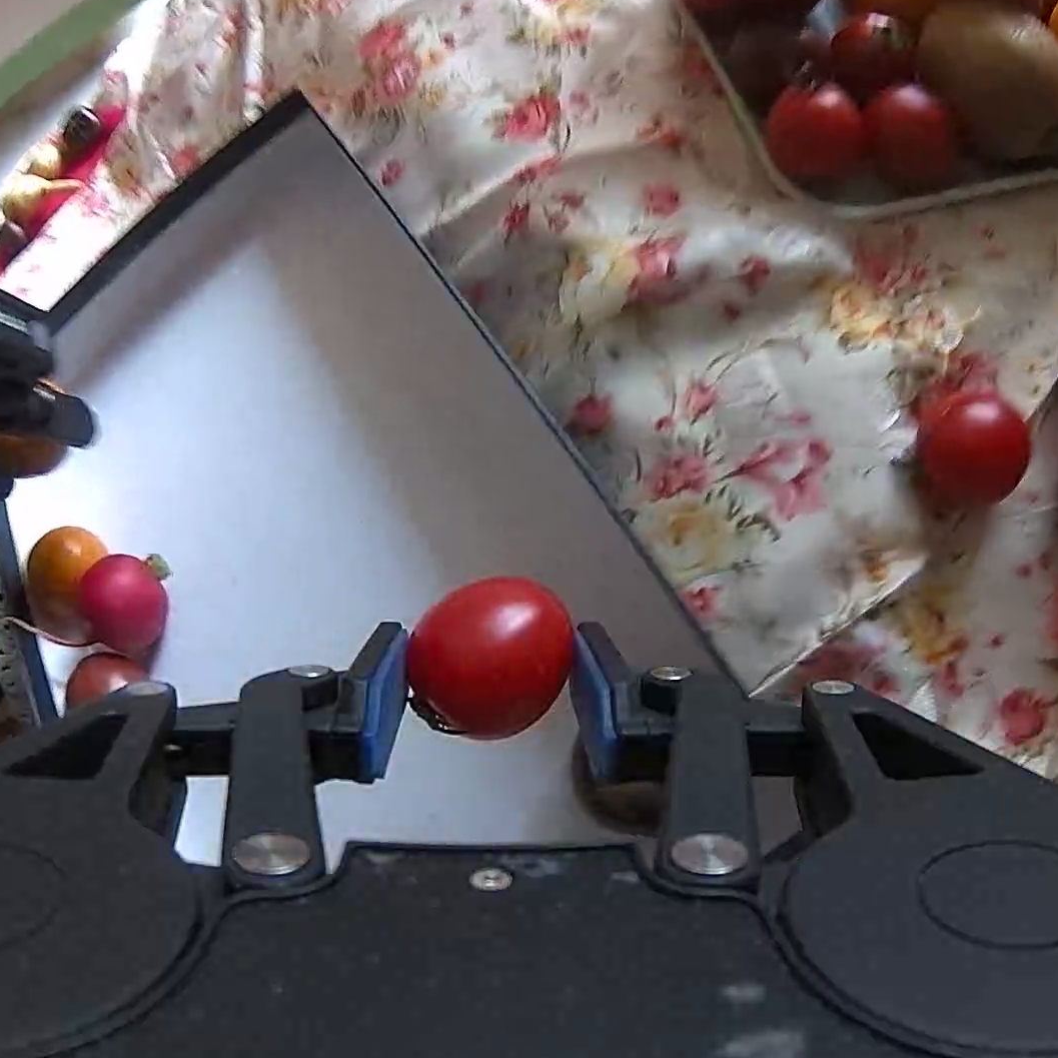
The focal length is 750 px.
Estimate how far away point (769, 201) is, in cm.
21.6
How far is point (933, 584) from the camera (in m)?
0.173
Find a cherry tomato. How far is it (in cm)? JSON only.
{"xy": [874, 51], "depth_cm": 19.3}
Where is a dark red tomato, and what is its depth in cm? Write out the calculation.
Position in the image: (489, 652)
Endpoints: (439, 714), (550, 590)
Apparent span = sqrt((550 - 439)**2 + (714 - 590)**2) = 166 px
True span ~ 2.9 cm
Depth = focal length * true span / apparent span = 750 * 2.9 / 166 = 13.1 cm
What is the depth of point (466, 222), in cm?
26.0
